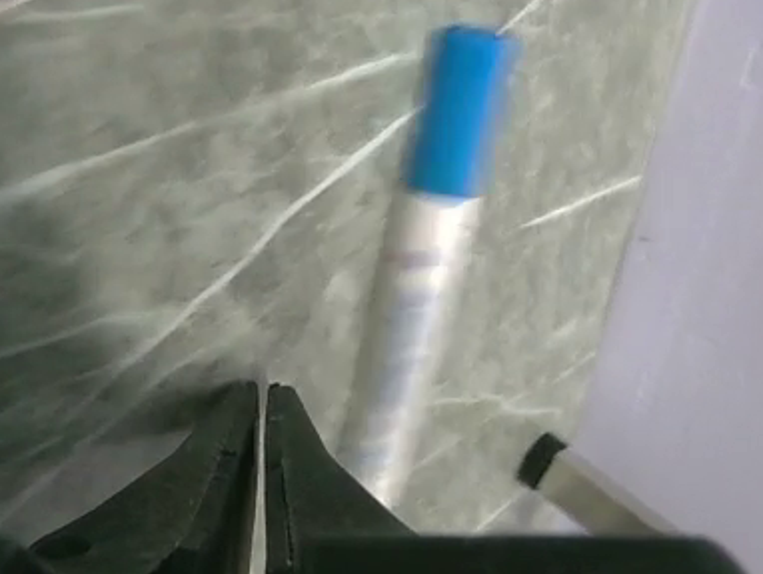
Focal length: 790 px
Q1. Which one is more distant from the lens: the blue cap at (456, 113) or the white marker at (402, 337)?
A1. white marker

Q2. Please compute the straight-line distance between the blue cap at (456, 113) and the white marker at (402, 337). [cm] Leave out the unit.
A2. 5.6

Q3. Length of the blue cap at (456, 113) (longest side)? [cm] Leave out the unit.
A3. 3.2

